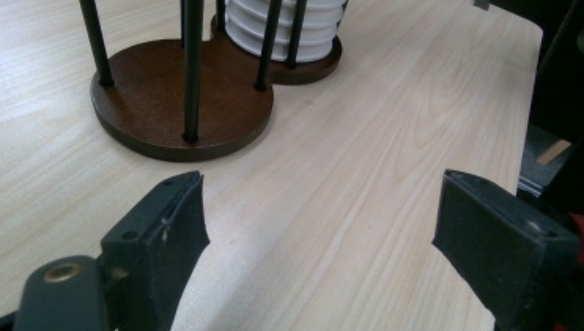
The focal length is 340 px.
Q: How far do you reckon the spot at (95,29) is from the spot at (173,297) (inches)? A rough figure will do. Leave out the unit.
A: 6
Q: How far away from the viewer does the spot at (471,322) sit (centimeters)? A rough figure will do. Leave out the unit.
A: 16
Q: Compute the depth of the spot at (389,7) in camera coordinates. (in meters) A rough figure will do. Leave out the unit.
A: 0.39
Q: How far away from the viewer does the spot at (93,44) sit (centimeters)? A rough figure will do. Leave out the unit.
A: 17
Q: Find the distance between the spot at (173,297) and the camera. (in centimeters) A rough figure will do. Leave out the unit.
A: 8
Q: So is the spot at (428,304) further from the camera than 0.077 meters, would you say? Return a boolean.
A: True
